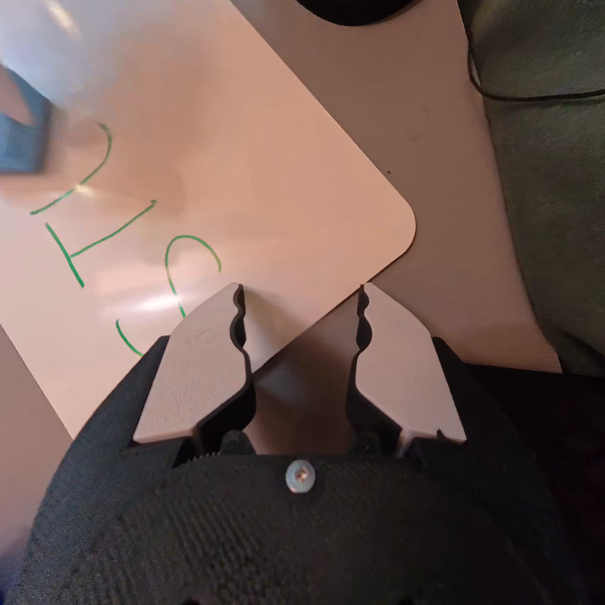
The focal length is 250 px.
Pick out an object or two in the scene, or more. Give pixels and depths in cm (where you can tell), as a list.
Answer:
- white whiteboard [249,157]: 15.4 cm
- thin black cable [524,99]

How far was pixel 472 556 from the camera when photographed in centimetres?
4.1

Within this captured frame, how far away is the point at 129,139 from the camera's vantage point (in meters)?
0.16

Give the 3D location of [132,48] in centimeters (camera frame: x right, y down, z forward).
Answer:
(-10.9, -16.3, 16.3)

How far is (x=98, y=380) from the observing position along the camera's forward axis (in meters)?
0.14

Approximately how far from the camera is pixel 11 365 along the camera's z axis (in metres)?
0.15

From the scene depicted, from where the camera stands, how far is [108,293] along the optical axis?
0.490 feet

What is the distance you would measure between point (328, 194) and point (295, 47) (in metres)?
0.10

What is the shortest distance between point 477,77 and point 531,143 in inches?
2.50

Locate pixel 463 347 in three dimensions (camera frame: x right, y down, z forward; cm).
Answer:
(9.0, 2.5, 14.1)

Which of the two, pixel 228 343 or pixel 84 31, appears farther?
pixel 84 31

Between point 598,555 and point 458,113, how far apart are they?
0.23 metres

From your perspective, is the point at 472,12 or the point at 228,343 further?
the point at 472,12

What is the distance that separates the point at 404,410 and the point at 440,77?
0.647 ft

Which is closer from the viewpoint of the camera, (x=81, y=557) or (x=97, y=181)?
(x=81, y=557)

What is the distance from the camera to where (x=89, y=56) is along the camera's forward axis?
16.3 centimetres

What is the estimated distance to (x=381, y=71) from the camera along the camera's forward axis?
0.16m

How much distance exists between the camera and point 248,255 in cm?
14.9
